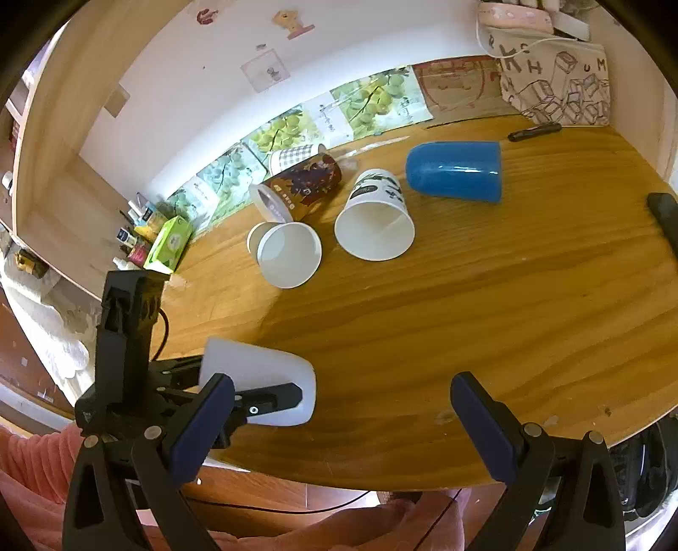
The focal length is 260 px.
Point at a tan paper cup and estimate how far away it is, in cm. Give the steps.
Position in the image: (375, 226)
Opposite edges: (347, 201), (414, 236)
Apparent size = √((414 - 347)² + (236 - 201)²) = 76 px
Physical size ≈ 6.8 cm
Distance from the camera = focal length × physical size / apparent size = 260 × 6.8 / 76 = 23.3 cm
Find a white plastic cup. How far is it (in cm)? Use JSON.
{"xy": [286, 251], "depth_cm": 26.6}
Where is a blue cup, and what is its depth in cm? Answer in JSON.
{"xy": [443, 169], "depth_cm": 22.2}
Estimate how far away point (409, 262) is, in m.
0.245
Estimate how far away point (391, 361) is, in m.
0.207
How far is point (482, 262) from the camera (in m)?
0.210
